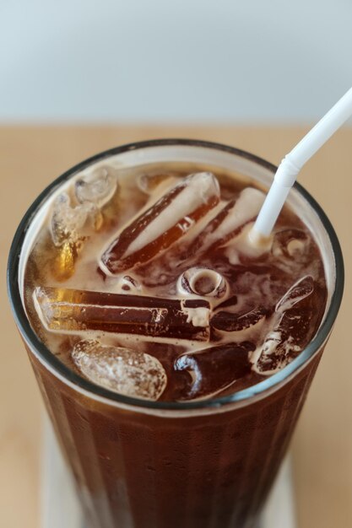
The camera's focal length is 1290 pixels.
Question: In this image, is the glass rim narrower than 4 centimeters? Return JSON.
Answer: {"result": false}

Question: I'd like the real length of the ice cube at 122,314, please. [cm] Return JSON.
Answer: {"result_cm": 4.7}

Question: What's the clear glass tumbler's width? [cm] Return JSON.
Answer: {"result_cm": 7.3}

Question: Give me the direct distance from the clear glass tumbler at 174,436 to the glass rim at 156,404. [cm] Return JSON.
Answer: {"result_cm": 1.9}

